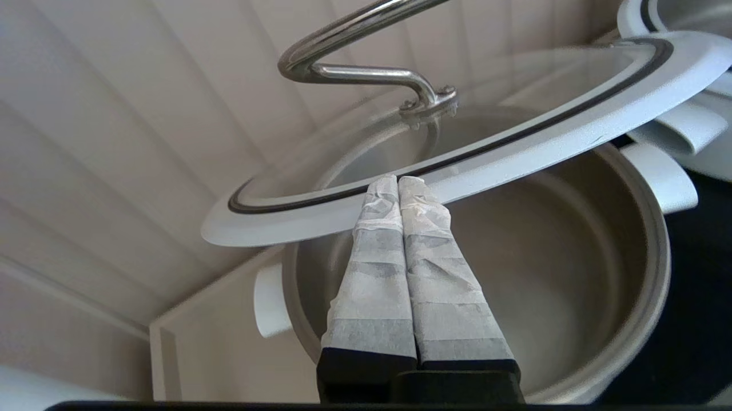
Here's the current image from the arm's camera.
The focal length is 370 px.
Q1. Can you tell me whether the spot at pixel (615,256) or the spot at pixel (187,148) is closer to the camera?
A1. The spot at pixel (615,256).

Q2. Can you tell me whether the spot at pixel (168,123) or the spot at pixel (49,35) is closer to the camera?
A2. The spot at pixel (49,35).

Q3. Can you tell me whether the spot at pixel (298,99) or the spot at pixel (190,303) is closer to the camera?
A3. The spot at pixel (298,99).

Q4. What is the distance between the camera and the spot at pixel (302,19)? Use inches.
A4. 15.1 inches.

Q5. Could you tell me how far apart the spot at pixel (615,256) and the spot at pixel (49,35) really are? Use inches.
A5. 20.2 inches.

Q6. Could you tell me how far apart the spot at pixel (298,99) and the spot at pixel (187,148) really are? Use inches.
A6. 5.4 inches.

